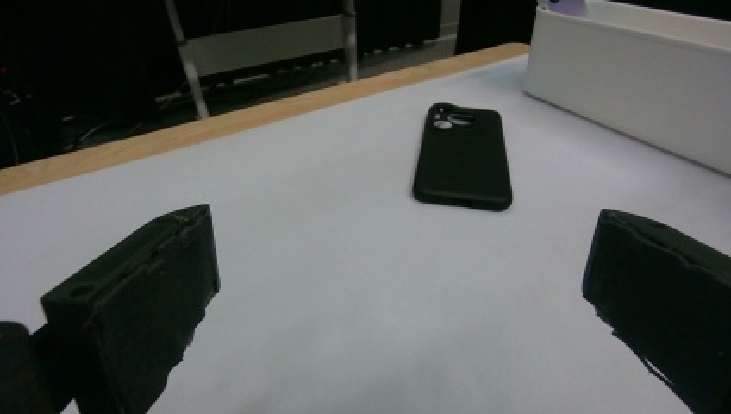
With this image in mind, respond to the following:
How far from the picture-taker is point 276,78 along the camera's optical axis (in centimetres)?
212.4

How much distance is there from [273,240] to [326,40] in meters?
1.716

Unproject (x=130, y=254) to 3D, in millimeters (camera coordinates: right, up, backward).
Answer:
(-42, -8, -66)

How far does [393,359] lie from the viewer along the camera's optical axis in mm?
193

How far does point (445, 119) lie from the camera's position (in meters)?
0.381

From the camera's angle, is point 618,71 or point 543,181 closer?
point 543,181

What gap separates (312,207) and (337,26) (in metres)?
1.687

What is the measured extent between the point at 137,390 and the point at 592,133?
0.427m

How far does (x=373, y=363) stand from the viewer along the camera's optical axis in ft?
0.631

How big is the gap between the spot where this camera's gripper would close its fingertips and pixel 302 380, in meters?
0.115

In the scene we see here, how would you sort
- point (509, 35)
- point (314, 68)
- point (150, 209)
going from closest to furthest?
point (150, 209), point (509, 35), point (314, 68)

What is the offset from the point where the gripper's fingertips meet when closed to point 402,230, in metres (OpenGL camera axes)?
(0.017, -0.010, -0.157)

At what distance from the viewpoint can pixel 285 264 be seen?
0.804 ft

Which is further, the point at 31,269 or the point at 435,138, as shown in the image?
the point at 435,138

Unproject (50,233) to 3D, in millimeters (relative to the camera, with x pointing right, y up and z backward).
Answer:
(-227, -19, -268)

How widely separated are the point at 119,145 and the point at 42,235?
0.548 ft

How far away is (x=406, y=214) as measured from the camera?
0.283 m

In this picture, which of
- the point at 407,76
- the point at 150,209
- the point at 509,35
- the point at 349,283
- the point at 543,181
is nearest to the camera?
the point at 349,283

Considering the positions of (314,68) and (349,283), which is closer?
(349,283)

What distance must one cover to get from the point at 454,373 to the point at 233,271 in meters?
0.146

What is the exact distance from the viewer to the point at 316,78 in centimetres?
211.8

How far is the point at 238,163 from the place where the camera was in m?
0.340

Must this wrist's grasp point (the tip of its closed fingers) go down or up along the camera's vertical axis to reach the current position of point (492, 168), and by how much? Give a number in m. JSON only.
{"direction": "up", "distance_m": 0.039}

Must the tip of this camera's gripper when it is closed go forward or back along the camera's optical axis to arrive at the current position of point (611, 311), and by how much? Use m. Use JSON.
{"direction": "back", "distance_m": 0.032}

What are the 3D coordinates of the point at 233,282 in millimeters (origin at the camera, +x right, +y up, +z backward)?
(-82, -47, -233)

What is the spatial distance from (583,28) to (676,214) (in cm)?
19.9

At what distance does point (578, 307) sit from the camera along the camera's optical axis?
0.711ft
